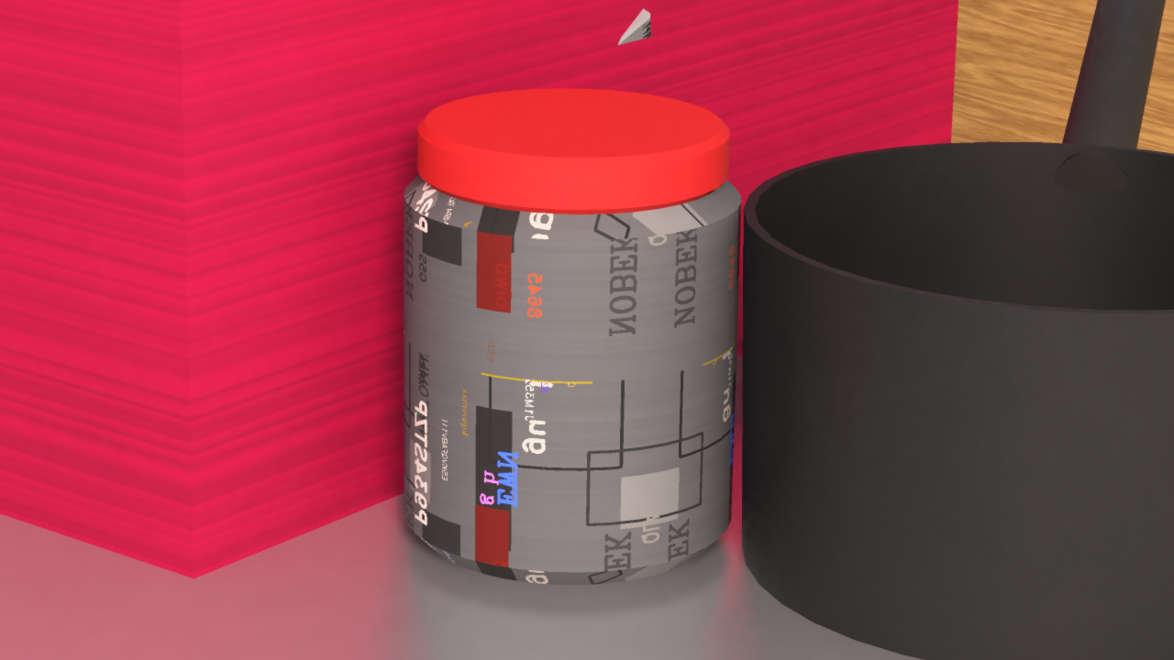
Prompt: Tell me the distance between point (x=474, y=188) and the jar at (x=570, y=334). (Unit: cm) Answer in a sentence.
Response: The distance from point (x=474, y=188) to the jar at (x=570, y=334) is 4.4 centimeters.

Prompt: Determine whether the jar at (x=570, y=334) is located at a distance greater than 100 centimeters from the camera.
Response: no

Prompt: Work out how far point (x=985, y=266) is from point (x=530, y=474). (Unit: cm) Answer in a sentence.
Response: The 3D distance between point (x=985, y=266) and point (x=530, y=474) comes to 17.3 centimeters.

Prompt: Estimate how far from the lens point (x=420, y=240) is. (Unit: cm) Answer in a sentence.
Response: The distance between the lens and point (x=420, y=240) is 79.2 centimeters.

